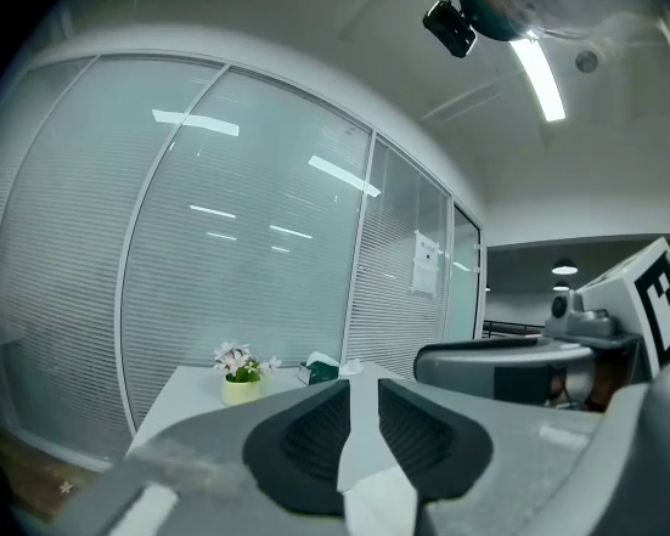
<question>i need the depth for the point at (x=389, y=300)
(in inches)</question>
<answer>43.5in</answer>
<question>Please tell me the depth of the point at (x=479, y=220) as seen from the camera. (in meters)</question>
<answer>1.845m</answer>
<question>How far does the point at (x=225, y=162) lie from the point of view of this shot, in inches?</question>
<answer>29.2in</answer>
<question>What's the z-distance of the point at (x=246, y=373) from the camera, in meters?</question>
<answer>0.466m</answer>
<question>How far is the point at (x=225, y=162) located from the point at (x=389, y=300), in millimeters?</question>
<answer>1156mm</answer>
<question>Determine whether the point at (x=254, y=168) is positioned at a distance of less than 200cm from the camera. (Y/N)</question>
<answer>Y</answer>
